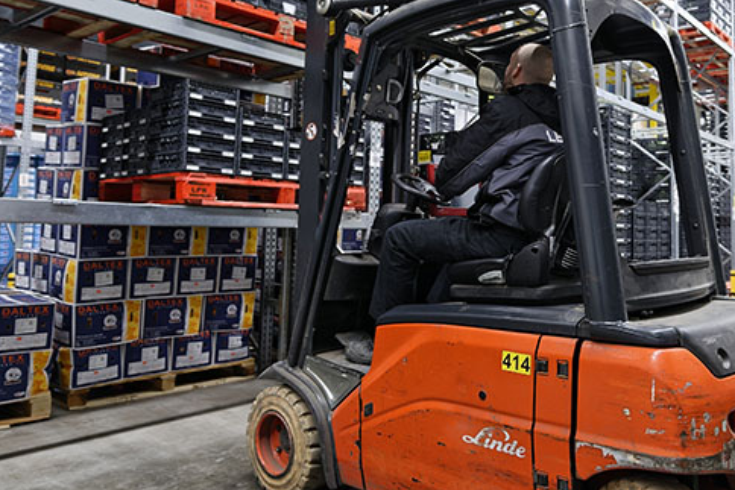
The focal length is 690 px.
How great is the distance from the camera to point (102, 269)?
5072mm

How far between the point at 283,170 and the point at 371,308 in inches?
97.5

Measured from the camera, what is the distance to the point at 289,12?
4.89 metres

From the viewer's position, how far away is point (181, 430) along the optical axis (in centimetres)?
441

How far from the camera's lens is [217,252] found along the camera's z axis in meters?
5.61

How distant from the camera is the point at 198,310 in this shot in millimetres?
5481

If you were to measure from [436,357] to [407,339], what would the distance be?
17 cm

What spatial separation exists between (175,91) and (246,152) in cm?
61

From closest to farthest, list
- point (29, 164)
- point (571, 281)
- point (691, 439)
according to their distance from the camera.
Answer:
point (691, 439), point (571, 281), point (29, 164)

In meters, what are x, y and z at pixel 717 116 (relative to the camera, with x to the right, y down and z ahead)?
(7.80, -2.86, 14.00)

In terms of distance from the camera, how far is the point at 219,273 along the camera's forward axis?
560 cm

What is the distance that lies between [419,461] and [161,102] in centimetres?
341

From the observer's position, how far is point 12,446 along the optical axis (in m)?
4.12

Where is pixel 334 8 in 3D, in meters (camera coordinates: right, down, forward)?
(-0.13, -1.04, 2.97)

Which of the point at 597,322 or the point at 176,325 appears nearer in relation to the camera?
the point at 597,322

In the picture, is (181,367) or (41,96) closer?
(181,367)

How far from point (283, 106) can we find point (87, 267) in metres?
1.70

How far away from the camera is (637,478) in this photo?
2.02 metres

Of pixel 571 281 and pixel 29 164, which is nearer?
pixel 571 281

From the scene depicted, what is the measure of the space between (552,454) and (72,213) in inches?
123

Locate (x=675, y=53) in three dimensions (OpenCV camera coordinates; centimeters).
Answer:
(124, -77, 255)

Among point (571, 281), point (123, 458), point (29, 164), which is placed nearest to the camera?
point (571, 281)

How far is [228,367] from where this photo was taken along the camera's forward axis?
582 cm
